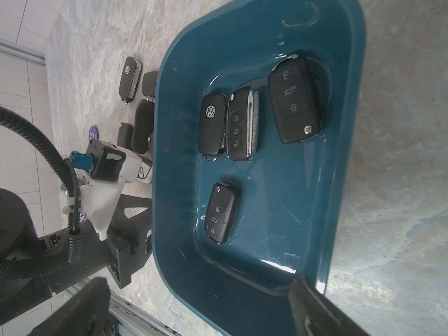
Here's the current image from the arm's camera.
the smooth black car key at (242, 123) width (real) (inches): 1.2
